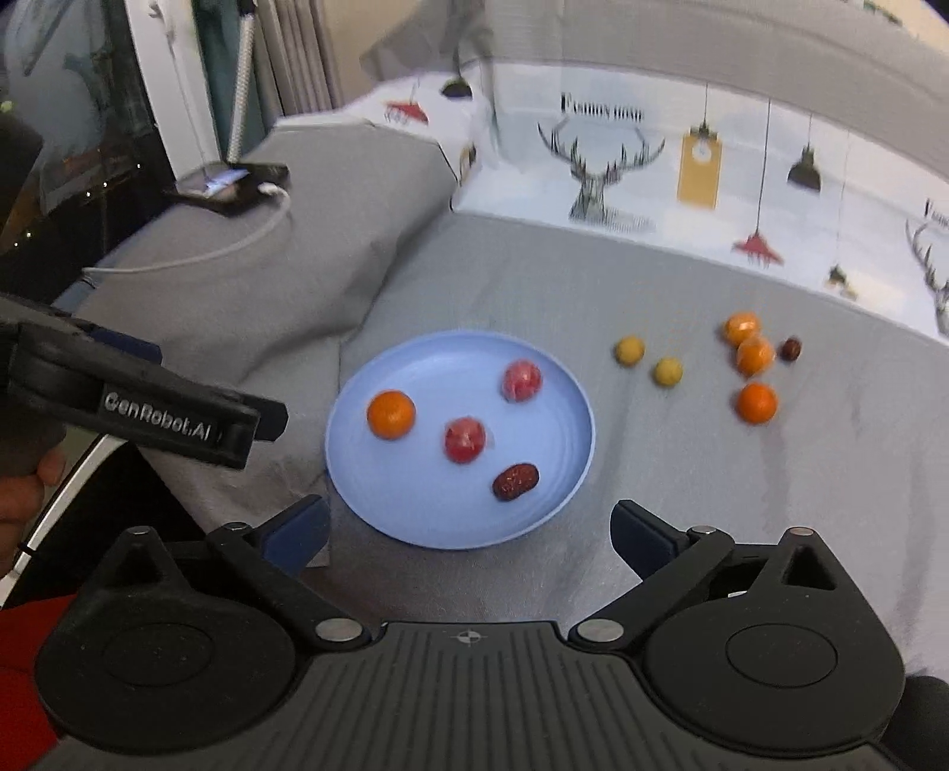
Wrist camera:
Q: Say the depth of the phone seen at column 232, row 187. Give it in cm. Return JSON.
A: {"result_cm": 33.2}
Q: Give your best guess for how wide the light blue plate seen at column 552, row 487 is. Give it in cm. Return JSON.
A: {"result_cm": 19.6}
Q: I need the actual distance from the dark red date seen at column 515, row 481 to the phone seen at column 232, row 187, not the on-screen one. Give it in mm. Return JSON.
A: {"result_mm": 354}
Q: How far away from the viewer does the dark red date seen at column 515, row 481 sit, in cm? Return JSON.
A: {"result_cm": 29.4}
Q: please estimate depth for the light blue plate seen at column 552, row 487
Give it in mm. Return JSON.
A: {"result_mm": 298}
